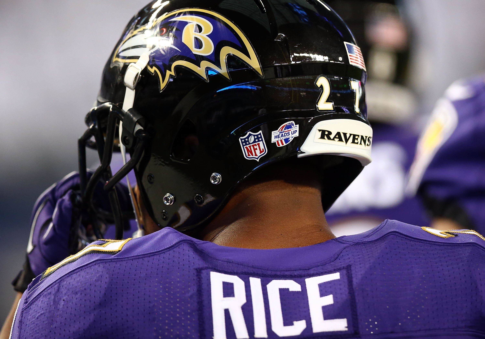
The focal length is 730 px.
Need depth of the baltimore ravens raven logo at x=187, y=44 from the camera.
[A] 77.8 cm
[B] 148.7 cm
A
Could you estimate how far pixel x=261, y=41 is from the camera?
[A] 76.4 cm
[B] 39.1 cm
A
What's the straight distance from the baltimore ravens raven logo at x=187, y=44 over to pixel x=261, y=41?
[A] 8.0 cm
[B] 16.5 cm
A
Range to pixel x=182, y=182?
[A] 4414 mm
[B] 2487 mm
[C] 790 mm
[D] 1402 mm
C
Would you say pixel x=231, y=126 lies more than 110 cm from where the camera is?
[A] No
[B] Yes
A
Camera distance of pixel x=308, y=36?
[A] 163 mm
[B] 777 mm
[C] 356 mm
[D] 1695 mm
B
